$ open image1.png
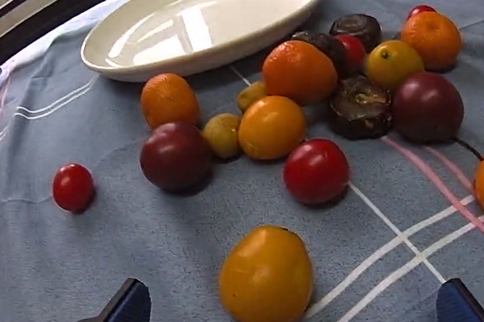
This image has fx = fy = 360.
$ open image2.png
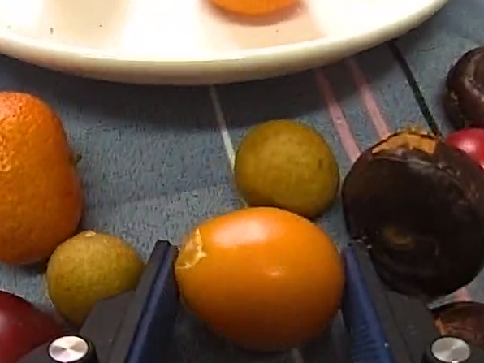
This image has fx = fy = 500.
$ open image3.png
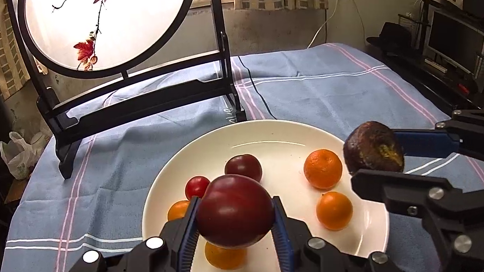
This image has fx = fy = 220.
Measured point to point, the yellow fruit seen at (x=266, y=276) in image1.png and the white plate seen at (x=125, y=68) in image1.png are eight inches apart.
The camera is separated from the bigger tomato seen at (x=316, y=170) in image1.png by six inches.
